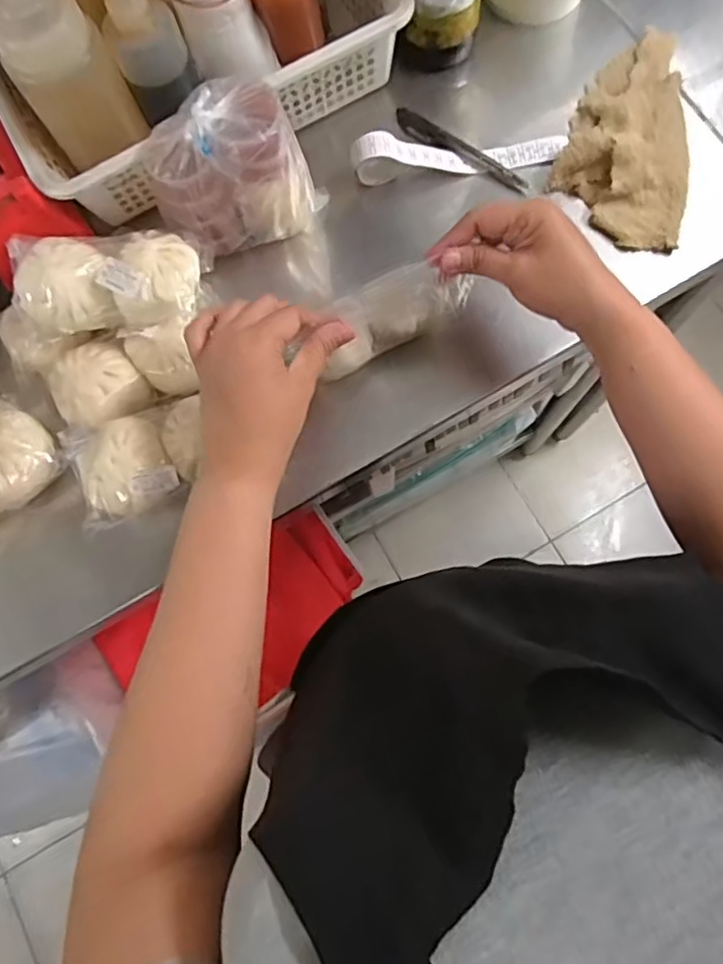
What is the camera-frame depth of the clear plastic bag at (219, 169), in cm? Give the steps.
Edge pixels: (200, 84), (255, 247)
True size parallel to the image plane ≈ 12.4 cm
Size in the image = √((255 - 200)² + (247 - 84)²) = 172 px
Focal length ≈ 640 px
Distance = focal length · true size / size in the image = 640 · 12.4 / 172 = 46.1 cm
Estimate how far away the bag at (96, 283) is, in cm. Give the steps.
Edge pixels: (13, 289), (201, 278)
True size parallel to the image plane ≈ 13.2 cm
Size in the image = √((201 - 13)² + (289 - 278)²) = 188 px
Distance = focal length · true size / size in the image = 640 · 13.2 / 188 = 44.9 cm
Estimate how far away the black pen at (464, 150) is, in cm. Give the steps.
Edge pixels: (396, 114), (529, 193)
True size parallel to the image plane ≈ 12.8 cm
Size in the image = √((529 - 396)² + (193 - 114)²) = 155 px
Distance = focal length · true size / size in the image = 640 · 12.8 / 155 = 52.9 cm
